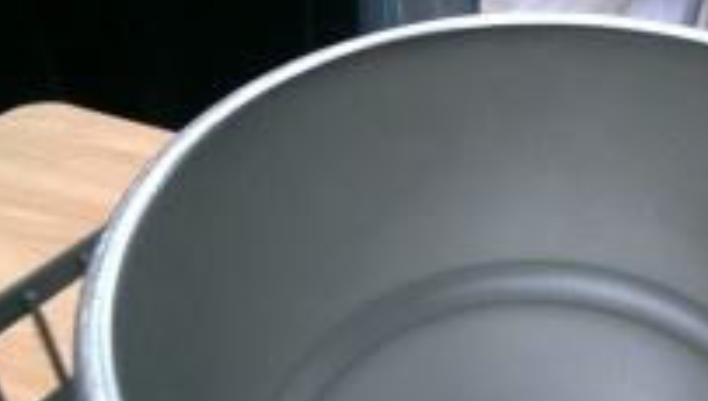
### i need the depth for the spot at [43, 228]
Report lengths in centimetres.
43.8 centimetres from the camera.

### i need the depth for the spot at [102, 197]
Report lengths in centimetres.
46.5 centimetres from the camera.

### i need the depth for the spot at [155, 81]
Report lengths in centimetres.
142.5 centimetres from the camera.

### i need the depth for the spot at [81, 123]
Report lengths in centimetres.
54.6 centimetres from the camera.

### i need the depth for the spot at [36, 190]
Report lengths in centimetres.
47.3 centimetres from the camera.

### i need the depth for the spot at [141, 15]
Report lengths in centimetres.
136.4 centimetres from the camera.

